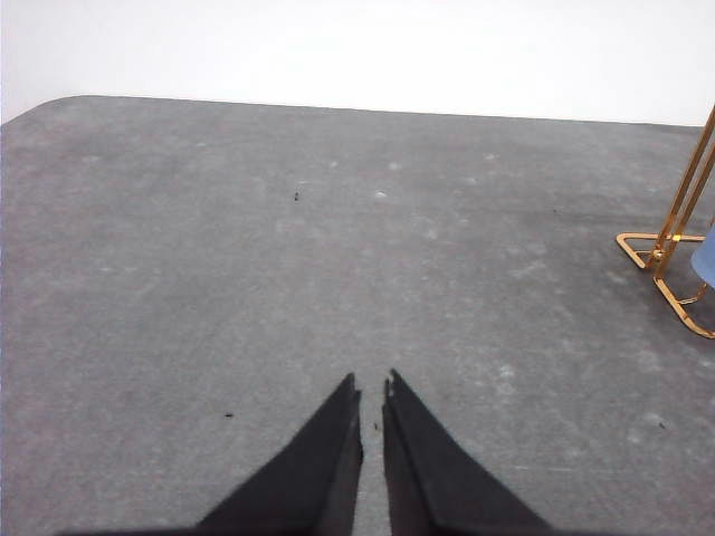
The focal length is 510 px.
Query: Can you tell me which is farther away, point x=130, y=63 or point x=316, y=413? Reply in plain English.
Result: That's point x=130, y=63.
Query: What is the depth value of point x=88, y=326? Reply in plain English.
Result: The camera is 30 cm from point x=88, y=326.
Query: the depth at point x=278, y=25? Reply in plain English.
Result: Looks like 64 cm.
